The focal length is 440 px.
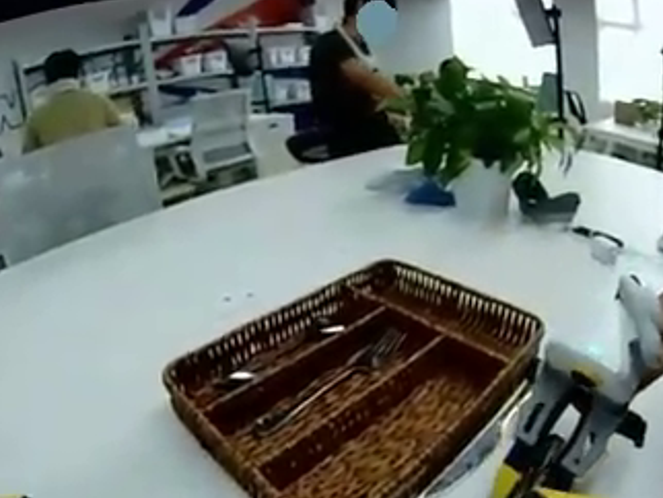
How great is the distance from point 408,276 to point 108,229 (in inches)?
31.39

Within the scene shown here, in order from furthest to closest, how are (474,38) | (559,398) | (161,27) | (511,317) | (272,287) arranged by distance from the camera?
1. (474,38)
2. (161,27)
3. (272,287)
4. (511,317)
5. (559,398)

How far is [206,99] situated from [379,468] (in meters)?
2.828

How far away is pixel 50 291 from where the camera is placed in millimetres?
697

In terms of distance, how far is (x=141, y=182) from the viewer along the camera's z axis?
114.2 cm

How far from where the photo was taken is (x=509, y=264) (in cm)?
69.8

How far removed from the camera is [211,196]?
1.182 meters

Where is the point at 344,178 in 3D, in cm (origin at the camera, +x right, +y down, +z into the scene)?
(4.2, -20.5, 124.7)

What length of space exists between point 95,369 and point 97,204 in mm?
726

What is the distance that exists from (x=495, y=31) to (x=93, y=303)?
18.564 ft

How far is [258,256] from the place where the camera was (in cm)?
77.0

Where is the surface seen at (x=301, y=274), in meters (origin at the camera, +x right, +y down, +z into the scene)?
(-0.047, 0.041, 0.691)

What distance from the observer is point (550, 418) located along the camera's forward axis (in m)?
0.287

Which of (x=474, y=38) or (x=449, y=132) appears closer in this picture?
(x=449, y=132)

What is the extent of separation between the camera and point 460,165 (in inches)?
34.18

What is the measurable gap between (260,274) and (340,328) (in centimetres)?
22.1

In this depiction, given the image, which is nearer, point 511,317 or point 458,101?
point 511,317

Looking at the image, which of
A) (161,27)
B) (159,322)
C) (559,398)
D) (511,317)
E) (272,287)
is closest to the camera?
(559,398)

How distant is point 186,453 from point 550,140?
872 millimetres

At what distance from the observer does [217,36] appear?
4.593 m

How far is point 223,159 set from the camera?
2934 mm

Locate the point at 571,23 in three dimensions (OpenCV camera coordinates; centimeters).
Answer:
(304.6, -287.4, 427.1)

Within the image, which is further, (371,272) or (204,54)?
(204,54)
